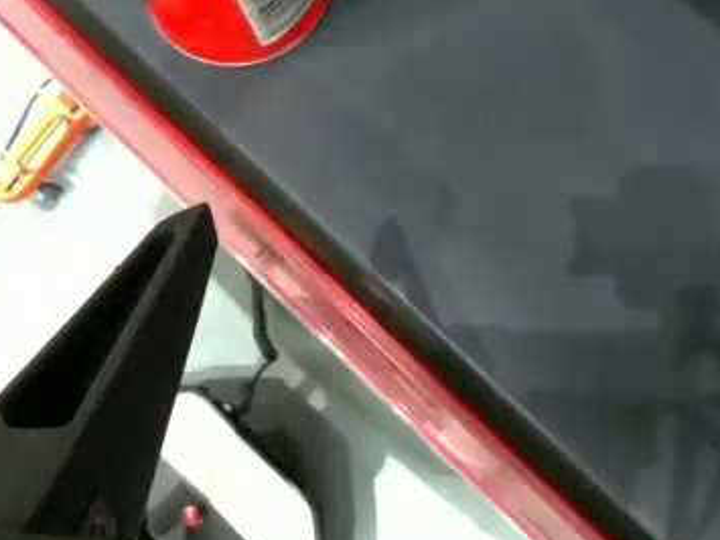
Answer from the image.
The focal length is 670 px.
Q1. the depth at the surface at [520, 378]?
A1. 0.205 meters

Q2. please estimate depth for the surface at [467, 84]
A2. 0.229 meters

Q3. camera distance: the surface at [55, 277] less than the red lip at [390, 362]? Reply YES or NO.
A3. NO

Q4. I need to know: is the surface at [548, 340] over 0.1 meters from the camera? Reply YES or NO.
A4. YES

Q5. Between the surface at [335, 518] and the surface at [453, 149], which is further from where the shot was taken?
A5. The surface at [335, 518]

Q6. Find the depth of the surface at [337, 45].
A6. 0.240 meters

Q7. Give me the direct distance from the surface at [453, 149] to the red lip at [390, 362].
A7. 0.075 meters

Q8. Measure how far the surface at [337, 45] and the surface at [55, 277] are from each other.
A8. 1.196 meters

